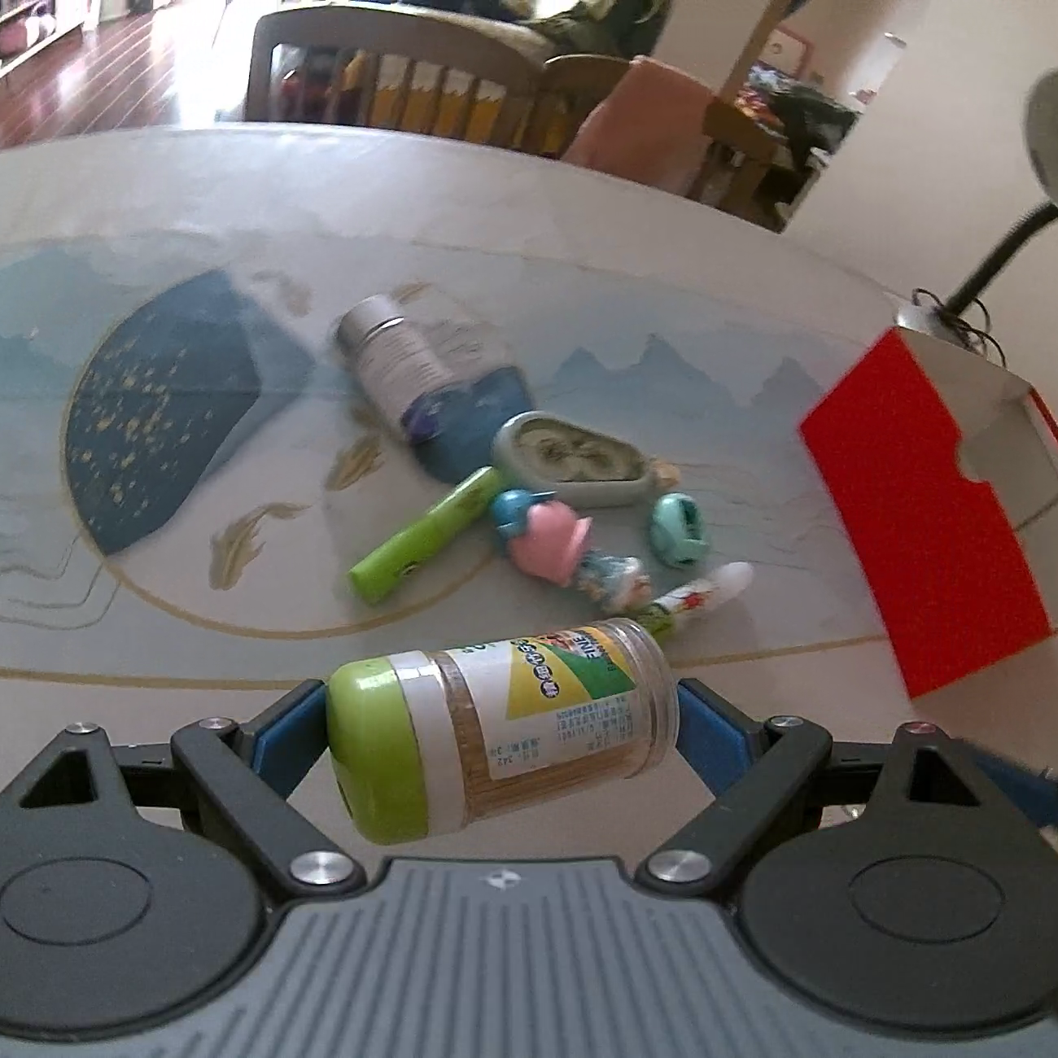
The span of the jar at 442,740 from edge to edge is 1.4 inches.
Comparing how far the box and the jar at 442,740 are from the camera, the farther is the box.
